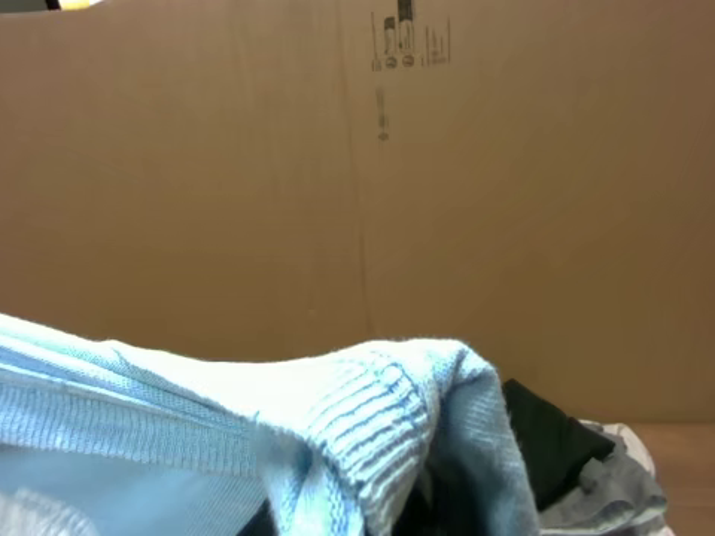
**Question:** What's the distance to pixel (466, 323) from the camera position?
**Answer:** 84.7 centimetres

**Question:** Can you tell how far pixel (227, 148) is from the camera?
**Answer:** 73.9 centimetres

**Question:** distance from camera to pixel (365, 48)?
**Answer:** 66.2 centimetres

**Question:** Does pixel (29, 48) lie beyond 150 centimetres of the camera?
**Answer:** no

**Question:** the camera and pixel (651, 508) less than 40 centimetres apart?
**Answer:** no

